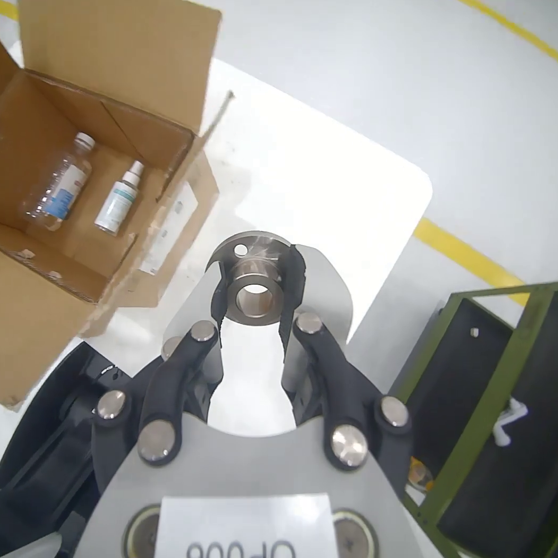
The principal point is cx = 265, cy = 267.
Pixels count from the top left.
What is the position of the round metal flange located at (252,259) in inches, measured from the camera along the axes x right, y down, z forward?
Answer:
(-0.1, -0.2, 5.0)
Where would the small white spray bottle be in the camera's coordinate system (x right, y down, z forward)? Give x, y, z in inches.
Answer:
(-9.1, -5.2, 17.3)
